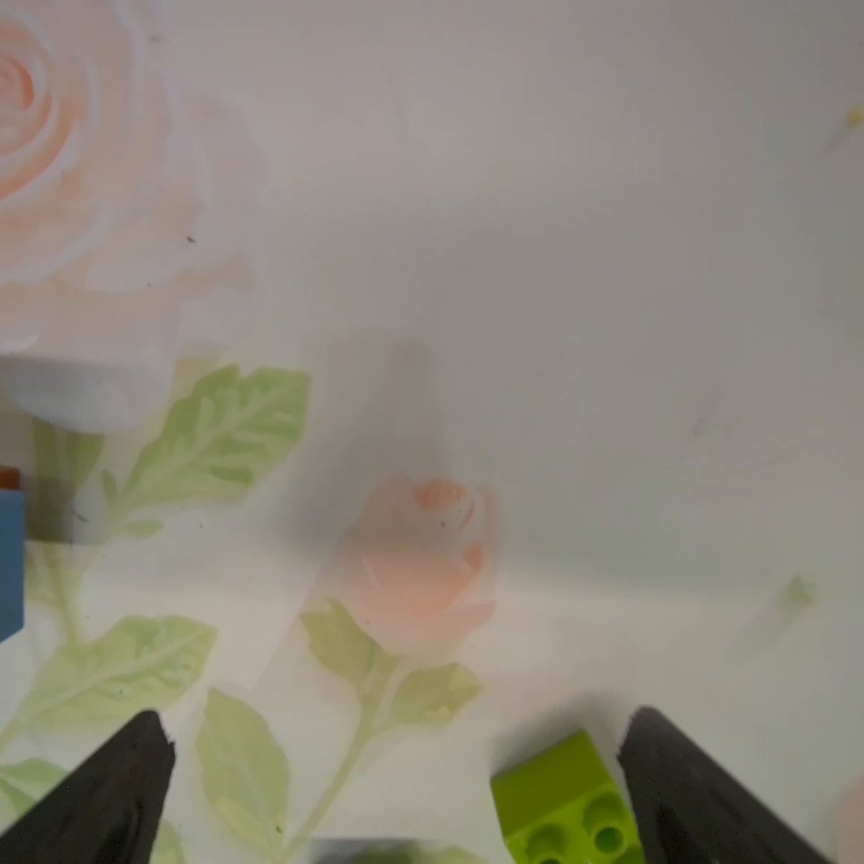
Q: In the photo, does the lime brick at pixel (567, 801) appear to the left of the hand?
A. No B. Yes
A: A
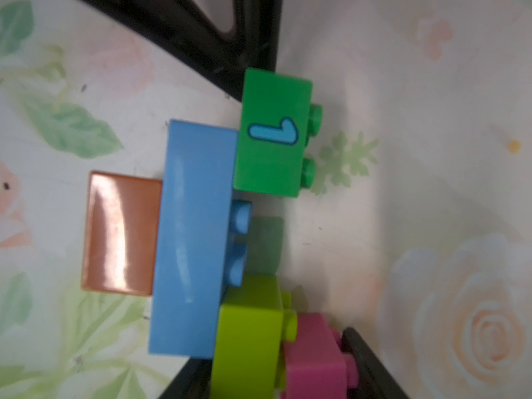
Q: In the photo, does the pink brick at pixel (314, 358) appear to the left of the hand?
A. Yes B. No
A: B
